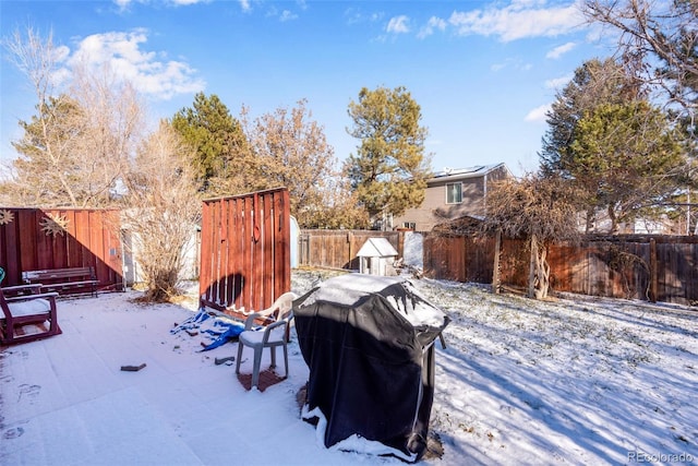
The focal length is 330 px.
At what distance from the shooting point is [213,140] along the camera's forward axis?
18984 millimetres

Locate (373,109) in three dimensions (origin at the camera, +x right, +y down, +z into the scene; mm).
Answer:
(1358, -6822, 18312)

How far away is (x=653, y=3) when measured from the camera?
6.27 meters

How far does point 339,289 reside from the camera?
2.63 metres

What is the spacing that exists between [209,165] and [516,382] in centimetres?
1906

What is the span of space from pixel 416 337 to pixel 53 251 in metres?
9.07

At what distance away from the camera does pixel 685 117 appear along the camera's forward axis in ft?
25.4

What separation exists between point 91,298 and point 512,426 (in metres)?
8.73

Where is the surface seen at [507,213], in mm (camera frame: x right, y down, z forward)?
(3772, -467, 7863)

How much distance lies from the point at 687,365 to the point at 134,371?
6432 millimetres

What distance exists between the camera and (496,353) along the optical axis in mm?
4328

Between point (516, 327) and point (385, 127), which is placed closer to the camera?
point (516, 327)

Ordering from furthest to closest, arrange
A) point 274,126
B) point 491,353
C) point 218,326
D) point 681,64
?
point 274,126 → point 681,64 → point 218,326 → point 491,353

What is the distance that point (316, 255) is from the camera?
14.4m

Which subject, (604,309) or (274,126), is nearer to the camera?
(604,309)

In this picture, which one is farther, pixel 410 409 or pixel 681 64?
pixel 681 64

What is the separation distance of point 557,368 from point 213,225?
587 cm

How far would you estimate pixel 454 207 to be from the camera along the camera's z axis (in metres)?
18.7

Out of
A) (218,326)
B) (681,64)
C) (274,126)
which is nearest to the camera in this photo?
(218,326)

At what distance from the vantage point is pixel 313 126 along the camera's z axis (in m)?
16.8

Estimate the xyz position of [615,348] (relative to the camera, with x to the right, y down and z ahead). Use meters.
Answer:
(3.66, 1.59, 4.55)

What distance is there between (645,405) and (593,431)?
895mm

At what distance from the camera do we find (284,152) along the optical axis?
16672 mm
